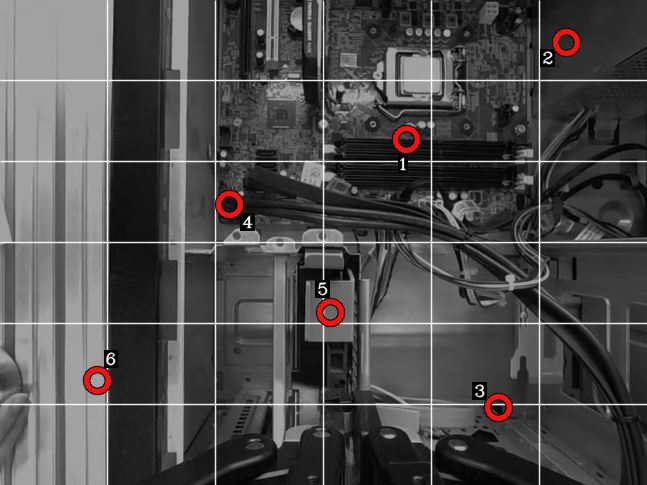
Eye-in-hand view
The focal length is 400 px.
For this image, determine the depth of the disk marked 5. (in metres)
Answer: 0.170
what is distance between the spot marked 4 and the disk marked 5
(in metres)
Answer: 0.145
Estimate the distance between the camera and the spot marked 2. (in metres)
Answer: 0.284
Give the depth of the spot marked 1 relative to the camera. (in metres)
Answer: 0.309
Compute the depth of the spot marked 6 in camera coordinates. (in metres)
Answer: 0.321
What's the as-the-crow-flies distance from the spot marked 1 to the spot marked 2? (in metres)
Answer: 0.130
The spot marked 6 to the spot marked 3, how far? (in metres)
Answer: 0.327
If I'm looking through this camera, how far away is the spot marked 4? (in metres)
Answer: 0.283
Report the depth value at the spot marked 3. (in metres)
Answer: 0.324
